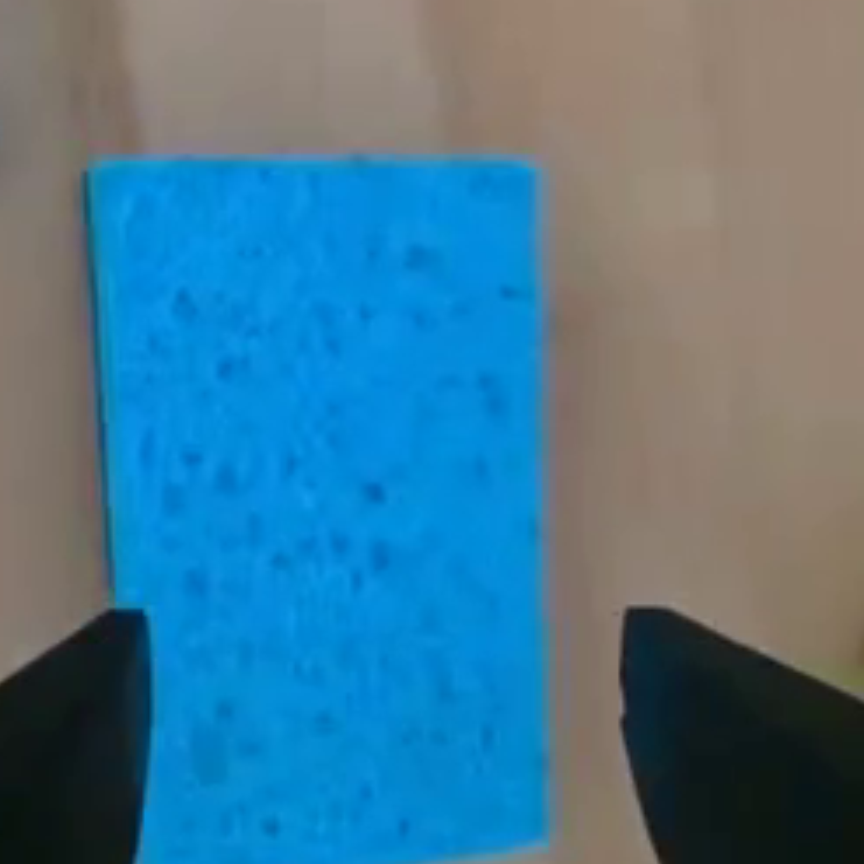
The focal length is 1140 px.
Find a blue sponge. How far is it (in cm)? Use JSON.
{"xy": [320, 285], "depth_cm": 15.6}
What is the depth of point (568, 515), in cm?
18.6
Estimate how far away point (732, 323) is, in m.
0.190
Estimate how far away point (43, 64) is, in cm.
15.9
